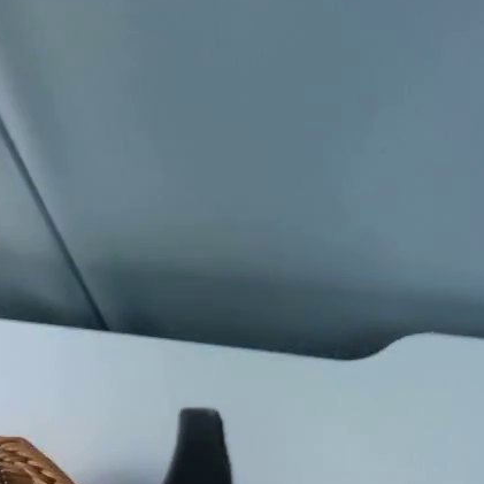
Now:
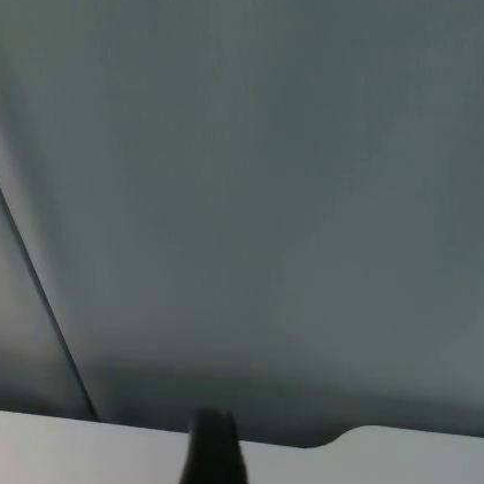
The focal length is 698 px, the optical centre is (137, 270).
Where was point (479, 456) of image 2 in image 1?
out of view
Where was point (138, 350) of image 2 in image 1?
[147, 247]
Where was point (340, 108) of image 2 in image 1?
out of view
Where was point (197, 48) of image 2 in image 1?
out of view
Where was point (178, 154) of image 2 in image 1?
out of view
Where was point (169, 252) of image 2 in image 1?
[184, 125]
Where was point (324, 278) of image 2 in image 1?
[387, 156]
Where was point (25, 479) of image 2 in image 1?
[19, 397]
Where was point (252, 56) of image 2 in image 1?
out of view
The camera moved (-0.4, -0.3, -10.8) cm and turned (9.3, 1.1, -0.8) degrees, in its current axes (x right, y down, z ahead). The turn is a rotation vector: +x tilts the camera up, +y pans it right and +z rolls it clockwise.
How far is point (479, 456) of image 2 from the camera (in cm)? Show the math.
In image 1: out of view, so can't triangulate
Depth ≈ 58.8 cm
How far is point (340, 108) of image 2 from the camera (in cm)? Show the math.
In image 1: out of view, so can't triangulate
Depth ≈ 37.7 cm
